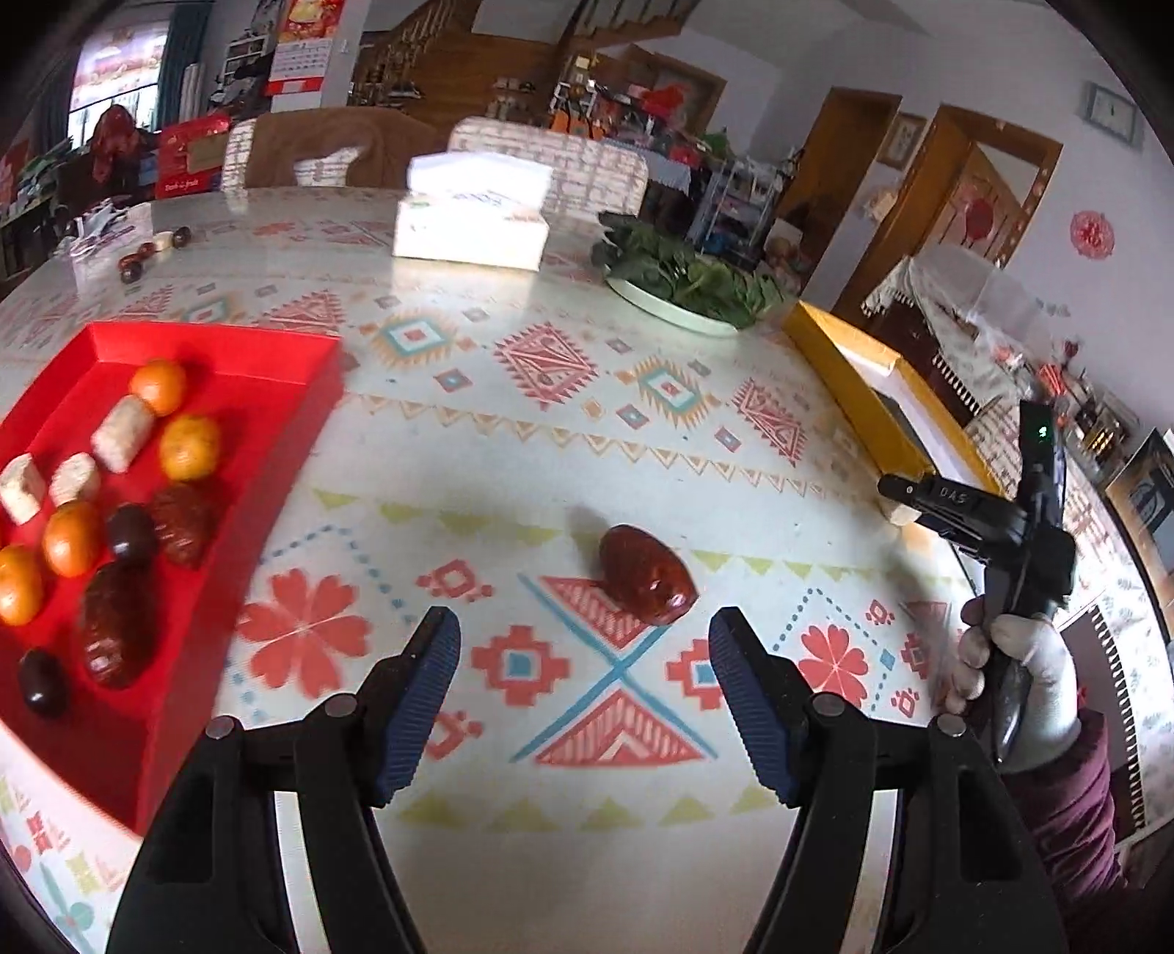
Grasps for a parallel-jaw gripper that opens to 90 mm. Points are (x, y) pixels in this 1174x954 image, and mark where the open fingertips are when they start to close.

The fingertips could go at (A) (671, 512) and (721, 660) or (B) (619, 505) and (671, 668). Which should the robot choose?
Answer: B

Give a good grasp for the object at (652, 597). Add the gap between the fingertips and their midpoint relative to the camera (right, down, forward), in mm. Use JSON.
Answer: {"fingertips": [[627, 508], [660, 666]], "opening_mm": 81, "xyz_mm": [25, 38, 196]}

